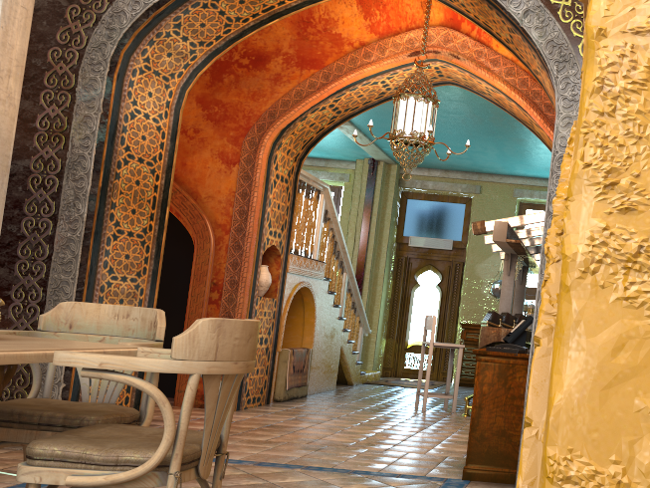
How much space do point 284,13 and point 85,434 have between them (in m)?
5.67

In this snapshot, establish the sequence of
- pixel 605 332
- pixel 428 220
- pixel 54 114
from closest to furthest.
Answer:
pixel 605 332, pixel 54 114, pixel 428 220

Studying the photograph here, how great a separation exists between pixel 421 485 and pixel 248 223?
5020mm

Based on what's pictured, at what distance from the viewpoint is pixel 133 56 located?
7956 mm

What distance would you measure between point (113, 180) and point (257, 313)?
3.47 m

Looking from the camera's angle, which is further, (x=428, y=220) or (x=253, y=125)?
(x=428, y=220)

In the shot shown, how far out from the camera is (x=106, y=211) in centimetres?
785

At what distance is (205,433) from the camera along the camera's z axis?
11.8ft

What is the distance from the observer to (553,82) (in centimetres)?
664

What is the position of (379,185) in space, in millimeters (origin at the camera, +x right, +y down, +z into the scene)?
(1067, -1192, 17913)

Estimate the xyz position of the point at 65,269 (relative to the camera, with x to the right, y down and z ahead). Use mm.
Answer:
(-1923, 215, 7610)

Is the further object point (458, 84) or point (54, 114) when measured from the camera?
point (458, 84)

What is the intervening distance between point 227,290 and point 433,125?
125 inches

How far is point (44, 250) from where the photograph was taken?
7.80 metres

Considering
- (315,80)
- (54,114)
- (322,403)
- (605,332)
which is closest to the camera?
(605,332)

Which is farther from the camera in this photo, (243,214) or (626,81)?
(243,214)

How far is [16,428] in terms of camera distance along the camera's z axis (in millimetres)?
4406

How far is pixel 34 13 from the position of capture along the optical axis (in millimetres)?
8048

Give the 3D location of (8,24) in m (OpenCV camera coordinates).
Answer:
(-1.70, -1.22, 5.64)

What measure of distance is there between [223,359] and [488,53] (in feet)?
24.4

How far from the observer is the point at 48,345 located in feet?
12.6

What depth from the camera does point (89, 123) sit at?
7688 millimetres

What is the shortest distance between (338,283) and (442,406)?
2896 millimetres
